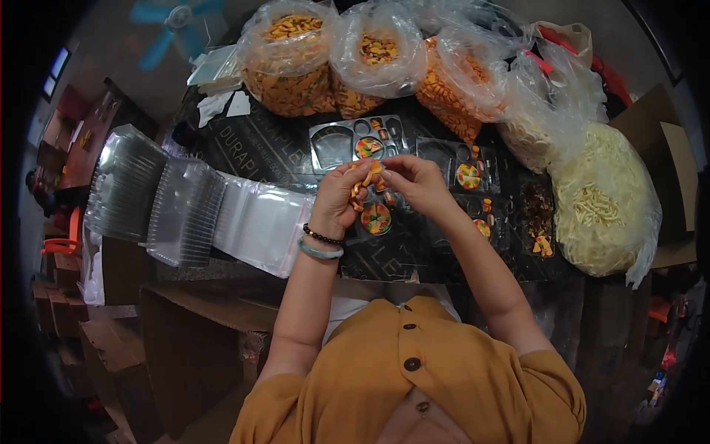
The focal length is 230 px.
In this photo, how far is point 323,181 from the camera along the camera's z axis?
0.33m

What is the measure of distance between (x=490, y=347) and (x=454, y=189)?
1.049 ft

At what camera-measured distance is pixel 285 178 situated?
17.22 inches

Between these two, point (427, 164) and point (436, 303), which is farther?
point (436, 303)

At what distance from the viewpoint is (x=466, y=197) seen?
443 mm

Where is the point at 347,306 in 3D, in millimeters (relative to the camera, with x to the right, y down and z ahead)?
(-41, 187, 479)

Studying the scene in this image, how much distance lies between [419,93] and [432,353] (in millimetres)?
487

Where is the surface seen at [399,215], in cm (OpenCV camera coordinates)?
(6.2, -1.2, 43.0)

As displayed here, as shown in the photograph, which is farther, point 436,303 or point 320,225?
point 436,303

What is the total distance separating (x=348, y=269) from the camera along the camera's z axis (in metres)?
0.41

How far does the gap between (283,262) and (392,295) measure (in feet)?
0.85

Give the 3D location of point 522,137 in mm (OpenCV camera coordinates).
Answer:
(340, -184, 385)

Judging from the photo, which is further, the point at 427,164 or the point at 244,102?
the point at 244,102

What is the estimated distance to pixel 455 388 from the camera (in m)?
0.17

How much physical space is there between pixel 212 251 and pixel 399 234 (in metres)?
0.40

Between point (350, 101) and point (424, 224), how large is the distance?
0.987 feet

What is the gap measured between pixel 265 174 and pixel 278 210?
0.313ft

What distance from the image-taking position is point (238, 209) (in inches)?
16.53

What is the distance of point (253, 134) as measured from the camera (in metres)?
0.46

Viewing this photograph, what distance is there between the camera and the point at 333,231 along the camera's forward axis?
12.56 inches

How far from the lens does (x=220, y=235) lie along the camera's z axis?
41.1cm
